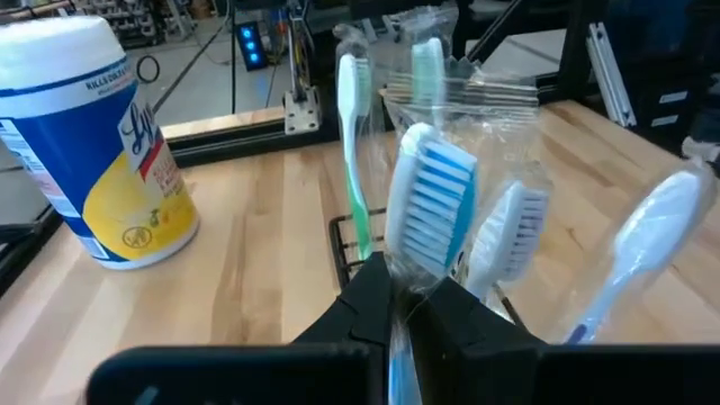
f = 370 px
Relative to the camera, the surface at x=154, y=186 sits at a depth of 14 inches.
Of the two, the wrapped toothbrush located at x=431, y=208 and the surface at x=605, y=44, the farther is the surface at x=605, y=44.
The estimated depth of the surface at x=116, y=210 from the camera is 13 inches.
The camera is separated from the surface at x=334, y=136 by 23 inches.
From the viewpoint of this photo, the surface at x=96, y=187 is 13 inches away.
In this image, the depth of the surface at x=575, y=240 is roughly 14 inches.
